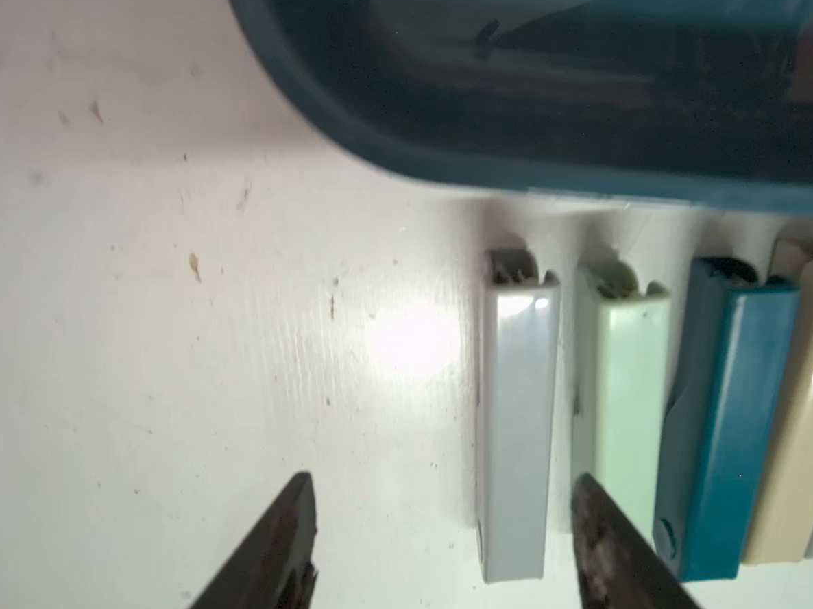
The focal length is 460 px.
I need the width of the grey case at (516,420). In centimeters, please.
2.9 centimeters

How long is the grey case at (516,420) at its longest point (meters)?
0.137 meters

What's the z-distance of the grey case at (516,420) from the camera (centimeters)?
17.4 centimeters

